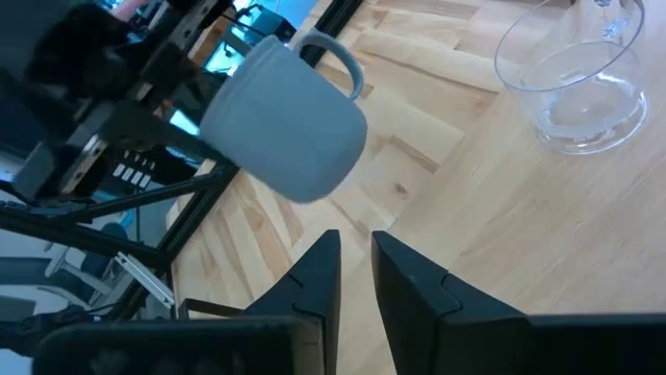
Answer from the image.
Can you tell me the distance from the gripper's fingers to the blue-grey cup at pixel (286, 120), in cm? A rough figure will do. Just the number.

12

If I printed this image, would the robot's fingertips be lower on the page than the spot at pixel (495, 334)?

no

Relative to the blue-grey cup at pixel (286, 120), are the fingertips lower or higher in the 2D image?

lower

